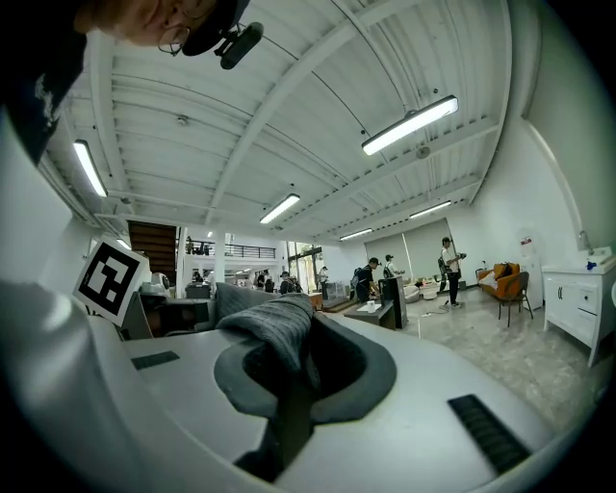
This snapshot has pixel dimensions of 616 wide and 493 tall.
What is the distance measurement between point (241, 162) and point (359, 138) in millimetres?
1668

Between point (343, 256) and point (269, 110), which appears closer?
point (269, 110)

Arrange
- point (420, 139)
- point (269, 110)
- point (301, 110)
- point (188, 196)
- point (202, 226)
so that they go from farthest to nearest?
1. point (202, 226)
2. point (188, 196)
3. point (420, 139)
4. point (301, 110)
5. point (269, 110)

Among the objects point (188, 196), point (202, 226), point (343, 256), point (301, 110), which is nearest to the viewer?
point (301, 110)

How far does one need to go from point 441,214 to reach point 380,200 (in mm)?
2241

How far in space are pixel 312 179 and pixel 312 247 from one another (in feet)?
9.16

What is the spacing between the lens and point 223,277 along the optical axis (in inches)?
124.91

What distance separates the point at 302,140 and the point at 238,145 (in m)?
0.80

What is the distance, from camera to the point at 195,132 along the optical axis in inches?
47.78

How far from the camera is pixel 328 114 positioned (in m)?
1.31

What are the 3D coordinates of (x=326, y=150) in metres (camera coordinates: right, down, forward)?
(0.249, -1.253, 1.847)

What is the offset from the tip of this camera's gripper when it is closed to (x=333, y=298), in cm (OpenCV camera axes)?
(106.1, 242.8, 585.6)

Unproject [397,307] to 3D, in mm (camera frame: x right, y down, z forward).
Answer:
(1743, 1321, 2450)

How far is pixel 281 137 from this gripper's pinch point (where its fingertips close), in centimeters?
199.6

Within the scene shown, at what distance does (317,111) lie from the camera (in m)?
1.28

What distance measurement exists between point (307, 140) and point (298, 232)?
305.1 centimetres

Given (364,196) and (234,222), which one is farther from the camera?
(234,222)

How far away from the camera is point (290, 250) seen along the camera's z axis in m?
4.80

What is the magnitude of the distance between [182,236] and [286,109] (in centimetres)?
393.7

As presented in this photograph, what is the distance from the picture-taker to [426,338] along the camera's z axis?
1679 millimetres

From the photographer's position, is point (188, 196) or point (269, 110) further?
point (188, 196)

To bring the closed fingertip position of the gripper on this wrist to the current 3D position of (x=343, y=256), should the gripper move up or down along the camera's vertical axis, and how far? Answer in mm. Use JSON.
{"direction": "down", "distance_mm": 544}

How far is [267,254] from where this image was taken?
14.942 feet

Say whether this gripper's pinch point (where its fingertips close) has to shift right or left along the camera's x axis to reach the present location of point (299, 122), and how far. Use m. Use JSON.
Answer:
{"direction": "left", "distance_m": 0.097}

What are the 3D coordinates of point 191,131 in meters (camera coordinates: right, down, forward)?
(-1.371, -1.267, 1.176)

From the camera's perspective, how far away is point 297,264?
4759 millimetres

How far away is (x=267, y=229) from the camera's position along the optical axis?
13.823ft
